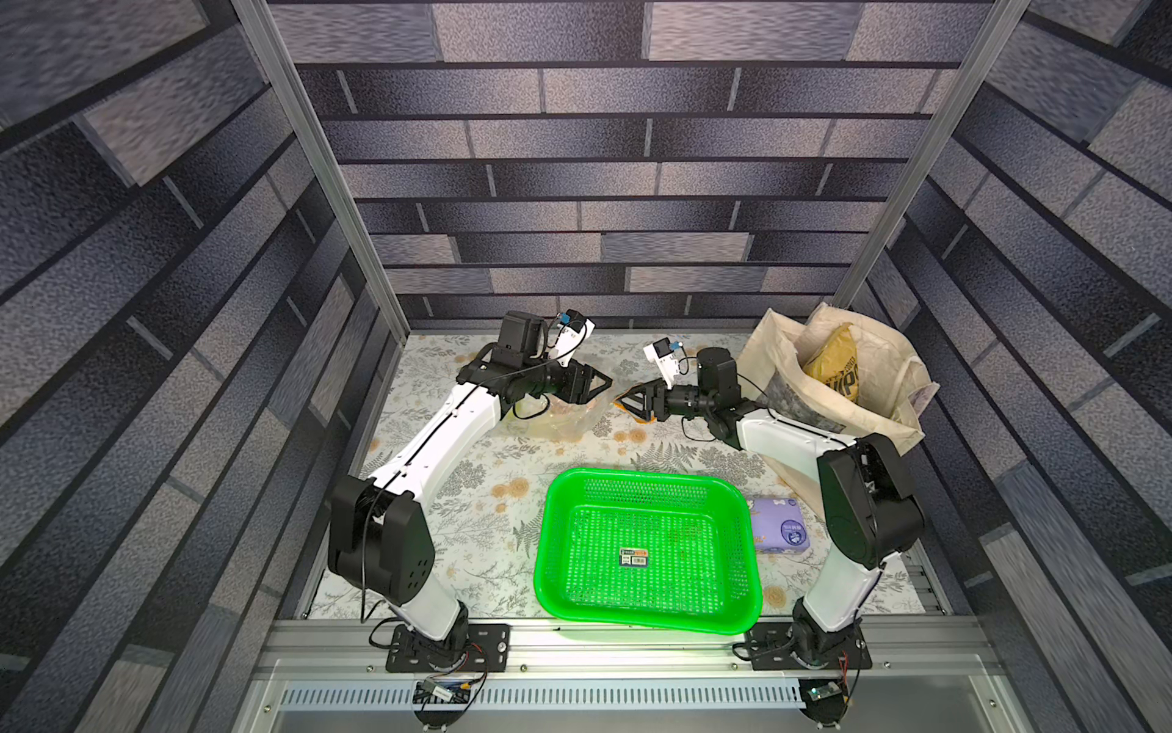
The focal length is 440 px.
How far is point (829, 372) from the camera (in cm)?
83.4
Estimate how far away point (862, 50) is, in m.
0.770
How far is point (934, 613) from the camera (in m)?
0.816
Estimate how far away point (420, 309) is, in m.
1.217
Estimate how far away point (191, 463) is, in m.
0.611
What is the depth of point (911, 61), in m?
0.780
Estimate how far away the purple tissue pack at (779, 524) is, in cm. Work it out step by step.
Physical span ≈ 9.6 cm
Edges: (779, 498), (779, 550)
Span in pixels = 550 − 498 = 52 px
Depth = focal length × physical span ÷ span in pixels = 440 × 9.6 ÷ 52 = 81.2 cm
